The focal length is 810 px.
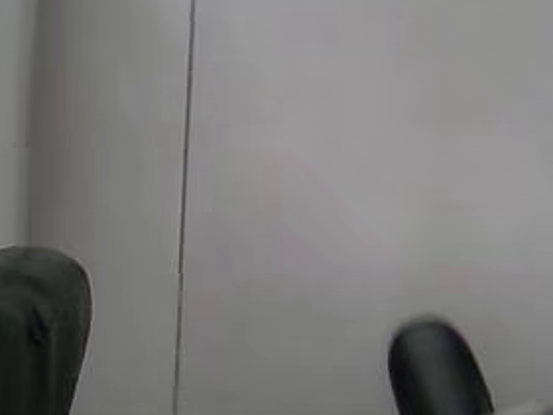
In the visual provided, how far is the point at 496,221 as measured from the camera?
638mm

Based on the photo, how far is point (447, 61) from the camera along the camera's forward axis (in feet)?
2.143

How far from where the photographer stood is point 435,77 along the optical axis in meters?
0.653

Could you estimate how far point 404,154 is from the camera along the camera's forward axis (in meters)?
0.651

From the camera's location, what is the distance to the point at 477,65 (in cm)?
65.0

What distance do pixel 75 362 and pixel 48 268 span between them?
0.040 ft

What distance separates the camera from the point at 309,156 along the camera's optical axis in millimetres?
660

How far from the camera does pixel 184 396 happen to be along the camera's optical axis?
656 mm

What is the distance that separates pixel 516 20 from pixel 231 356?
361 mm

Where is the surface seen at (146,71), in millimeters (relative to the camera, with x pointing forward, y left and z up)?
(680, 110, 114)

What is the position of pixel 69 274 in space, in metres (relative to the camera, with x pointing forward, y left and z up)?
(0.099, 0.026, -0.008)

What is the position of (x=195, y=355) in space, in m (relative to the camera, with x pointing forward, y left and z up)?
(0.657, 0.067, -0.123)

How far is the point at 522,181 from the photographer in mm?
638

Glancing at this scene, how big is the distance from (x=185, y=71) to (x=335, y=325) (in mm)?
247

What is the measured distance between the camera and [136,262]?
26.28 inches

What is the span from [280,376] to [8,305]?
22.99 inches

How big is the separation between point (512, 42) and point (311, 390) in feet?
1.076

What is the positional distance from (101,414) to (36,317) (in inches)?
24.25
